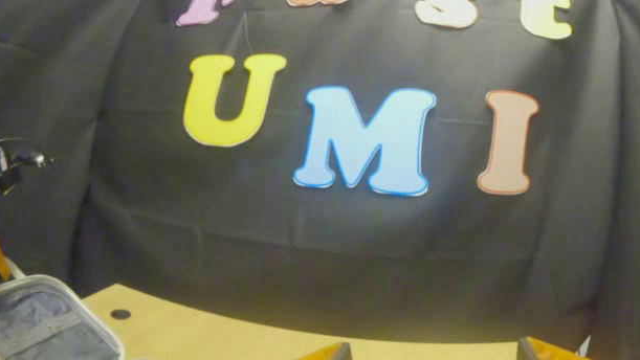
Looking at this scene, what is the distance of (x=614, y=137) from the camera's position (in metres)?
0.617

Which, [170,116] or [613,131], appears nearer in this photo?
[613,131]

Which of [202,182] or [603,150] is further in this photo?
[202,182]

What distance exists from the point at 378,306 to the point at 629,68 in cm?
98.4

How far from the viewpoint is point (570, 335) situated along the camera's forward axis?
0.670 m

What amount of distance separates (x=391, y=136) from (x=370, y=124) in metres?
0.059

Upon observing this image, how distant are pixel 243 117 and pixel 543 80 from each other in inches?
29.70

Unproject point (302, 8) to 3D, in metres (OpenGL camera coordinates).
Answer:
(-0.084, 0.515, -0.828)

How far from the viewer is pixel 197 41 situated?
0.888 m

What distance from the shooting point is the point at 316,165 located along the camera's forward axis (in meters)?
0.814

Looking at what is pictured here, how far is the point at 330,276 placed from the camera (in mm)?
808

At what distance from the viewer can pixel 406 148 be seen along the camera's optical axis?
769 millimetres

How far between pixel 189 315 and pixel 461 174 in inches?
28.76

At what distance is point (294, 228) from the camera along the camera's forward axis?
32.45 inches

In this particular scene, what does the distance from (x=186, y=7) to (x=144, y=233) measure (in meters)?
0.763

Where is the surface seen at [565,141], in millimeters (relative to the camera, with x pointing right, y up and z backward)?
(579, 125, -681)

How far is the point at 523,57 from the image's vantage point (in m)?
0.706

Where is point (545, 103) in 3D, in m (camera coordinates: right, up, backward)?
(0.532, 0.236, -0.701)

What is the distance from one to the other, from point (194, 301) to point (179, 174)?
392mm

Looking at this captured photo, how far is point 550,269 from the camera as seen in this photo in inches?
27.19
